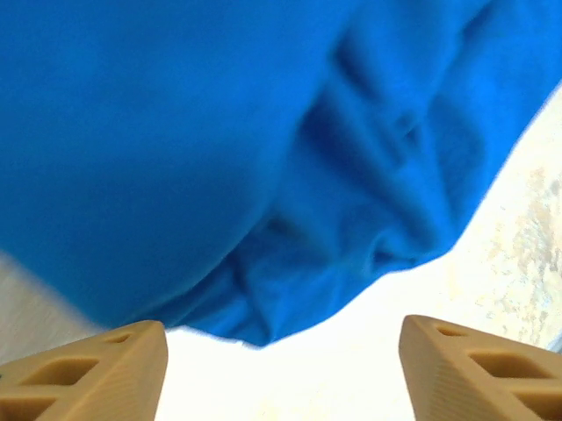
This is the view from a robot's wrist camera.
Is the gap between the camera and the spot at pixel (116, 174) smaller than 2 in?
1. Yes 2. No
2.
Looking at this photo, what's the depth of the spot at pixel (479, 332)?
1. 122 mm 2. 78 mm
2.
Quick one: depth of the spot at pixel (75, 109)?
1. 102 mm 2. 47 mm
1.
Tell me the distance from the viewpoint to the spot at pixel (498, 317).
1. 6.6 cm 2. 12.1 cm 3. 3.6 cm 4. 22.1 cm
4.
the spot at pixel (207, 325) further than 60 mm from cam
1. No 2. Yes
2.
